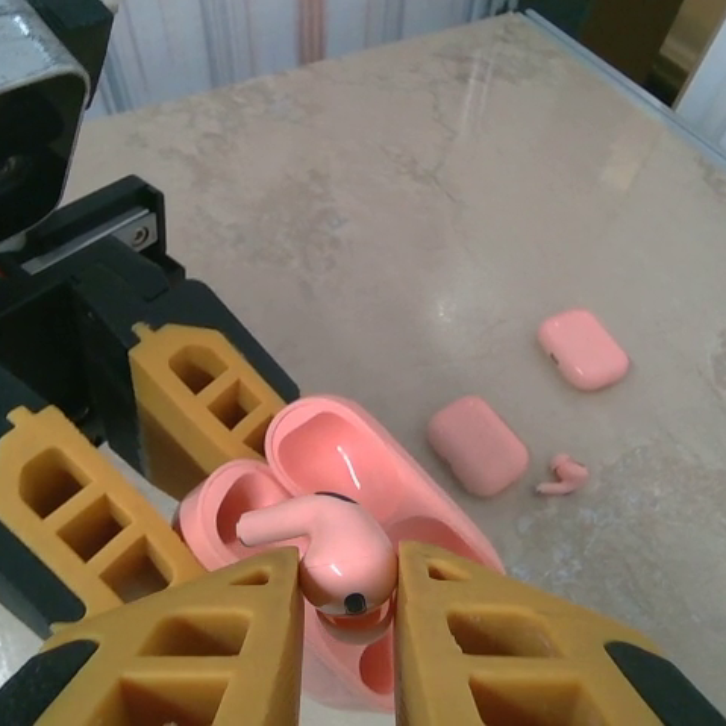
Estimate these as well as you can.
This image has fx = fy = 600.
The estimated width of the pink case at 573,338 is 0.059 meters.
Along the camera's viewing axis, the earbud at 347,566 is 0.082 meters out.
In camera coordinates, the pink case at 573,338 has a depth of 0.402 meters.
